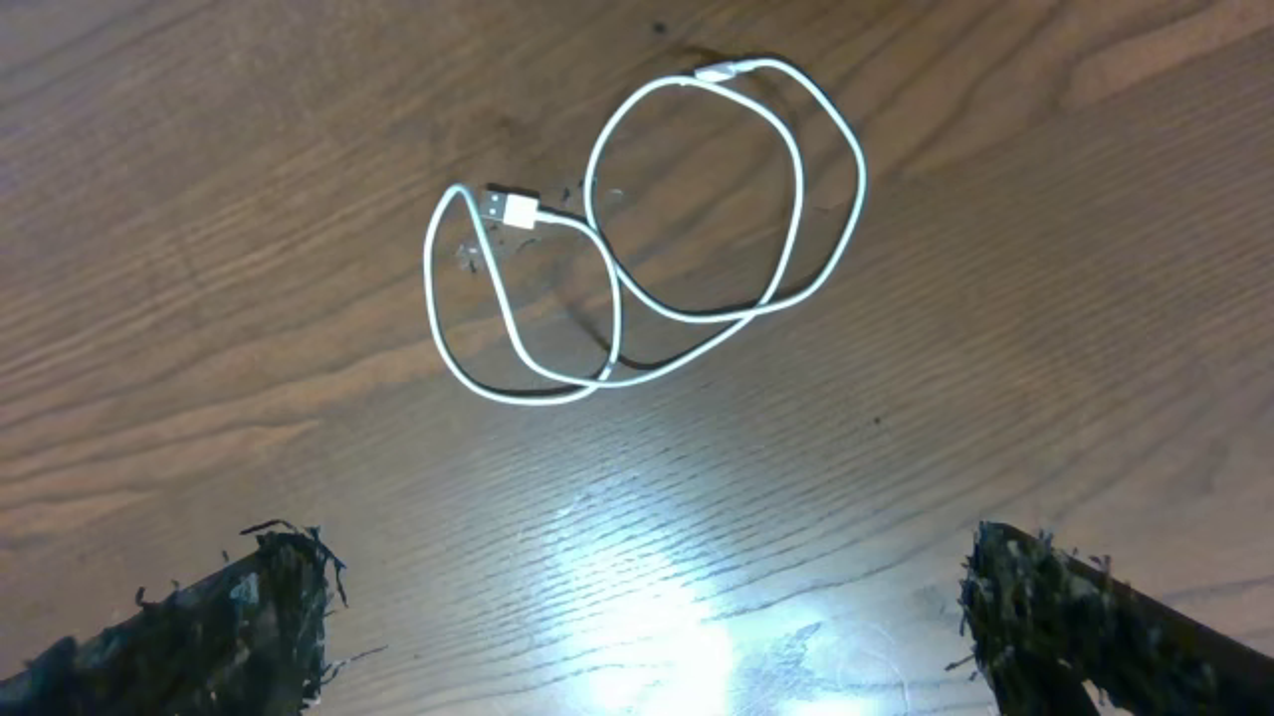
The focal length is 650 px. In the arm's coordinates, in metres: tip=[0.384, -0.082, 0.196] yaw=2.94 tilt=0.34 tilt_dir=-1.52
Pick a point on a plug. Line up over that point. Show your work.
Plug: pixel (506, 207)
Going straight down, the gripper lands at: (672, 386)
Error right in the image ≈ -0.075 m
Error up in the image ≈ 0.081 m
Image right, in the arm's axes = (cos(yaw), sin(yaw)) = (cos(2.94), sin(2.94)) = (-0.980, 0.200)
Image up, in the arm's axes = (-sin(yaw), cos(yaw)) = (-0.200, -0.980)
Move = error right × image right + error up × image up = -0.075 × (-0.980, 0.200) + 0.081 × (-0.200, -0.980) = (0.057, -0.094) m
Goal = tip + move = (0.384, -0.082) + (0.057, -0.094) = (0.441, -0.176) m
Distance to move = √(0.057² + (-0.094)²) = 0.110 m
Already lined up (within 0.02 m)? 0.110 ≥ 0.02, so no
